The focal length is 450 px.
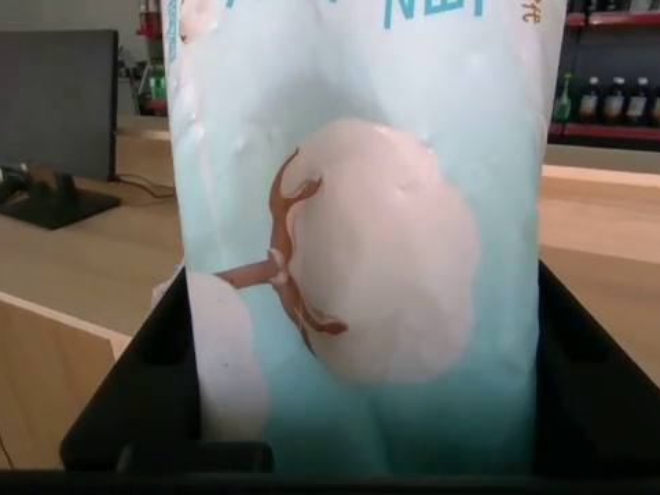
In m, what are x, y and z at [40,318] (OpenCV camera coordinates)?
(-0.417, 0.102, 0.634)

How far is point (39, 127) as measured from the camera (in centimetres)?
90.4

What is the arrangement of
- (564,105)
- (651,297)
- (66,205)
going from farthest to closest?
(564,105), (66,205), (651,297)

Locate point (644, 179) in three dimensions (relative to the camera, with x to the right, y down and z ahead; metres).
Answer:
(0.403, -0.087, 0.576)

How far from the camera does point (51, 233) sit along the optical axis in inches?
34.32

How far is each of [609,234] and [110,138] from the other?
2.785ft

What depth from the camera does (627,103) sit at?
6.012 ft

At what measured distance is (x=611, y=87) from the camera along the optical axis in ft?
6.250

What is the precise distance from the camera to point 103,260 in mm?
756

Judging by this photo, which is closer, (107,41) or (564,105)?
(107,41)

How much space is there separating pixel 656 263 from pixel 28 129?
46.70 inches

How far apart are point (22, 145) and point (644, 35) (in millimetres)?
2220

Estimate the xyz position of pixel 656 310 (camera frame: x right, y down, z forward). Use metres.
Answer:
(0.422, 0.081, 0.579)

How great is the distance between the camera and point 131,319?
0.600 m

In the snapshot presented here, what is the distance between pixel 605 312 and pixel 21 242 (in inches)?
38.65

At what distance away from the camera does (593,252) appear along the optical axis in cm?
70.5

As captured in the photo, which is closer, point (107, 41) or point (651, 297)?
point (651, 297)

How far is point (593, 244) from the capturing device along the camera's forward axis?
27.55 inches

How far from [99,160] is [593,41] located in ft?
6.629

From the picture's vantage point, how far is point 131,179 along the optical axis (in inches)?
43.72

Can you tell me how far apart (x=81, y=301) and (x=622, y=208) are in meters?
0.804

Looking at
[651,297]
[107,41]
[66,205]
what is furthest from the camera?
[66,205]
